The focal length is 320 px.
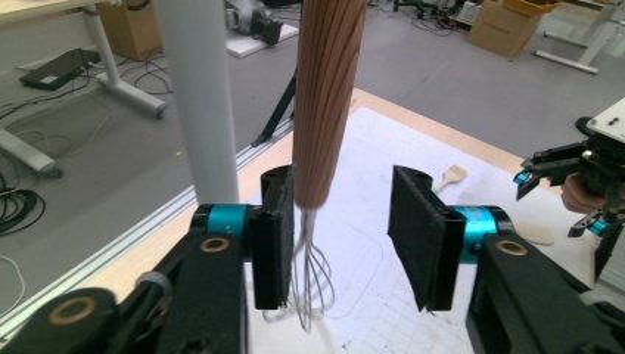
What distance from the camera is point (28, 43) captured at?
138.3cm

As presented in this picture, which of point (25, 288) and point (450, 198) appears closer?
point (450, 198)

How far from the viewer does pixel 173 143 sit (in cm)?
155.4

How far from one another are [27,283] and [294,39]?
2.259m

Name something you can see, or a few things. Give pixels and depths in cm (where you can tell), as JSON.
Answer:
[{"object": "pale wooden spatula", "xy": [451, 176], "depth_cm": 61.8}, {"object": "handle", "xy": [325, 103]}]

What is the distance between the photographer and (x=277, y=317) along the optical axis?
38.7 cm

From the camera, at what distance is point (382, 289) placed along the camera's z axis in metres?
0.440

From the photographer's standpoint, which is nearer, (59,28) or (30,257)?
(30,257)

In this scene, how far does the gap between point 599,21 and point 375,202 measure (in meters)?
3.866

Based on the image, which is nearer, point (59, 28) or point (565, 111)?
point (59, 28)

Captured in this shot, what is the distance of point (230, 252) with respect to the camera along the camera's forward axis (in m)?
0.066

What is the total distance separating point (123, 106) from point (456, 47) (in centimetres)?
267.9

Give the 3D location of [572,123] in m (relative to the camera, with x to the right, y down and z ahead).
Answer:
(1.727, -0.353, 2.106)

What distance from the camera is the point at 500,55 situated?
9.262 feet

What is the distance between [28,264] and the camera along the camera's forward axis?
1059 millimetres

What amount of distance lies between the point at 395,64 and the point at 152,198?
1.988 meters

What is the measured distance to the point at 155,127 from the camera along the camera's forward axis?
162.3 cm

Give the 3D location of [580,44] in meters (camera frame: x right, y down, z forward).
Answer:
(2.718, -1.335, 3.227)
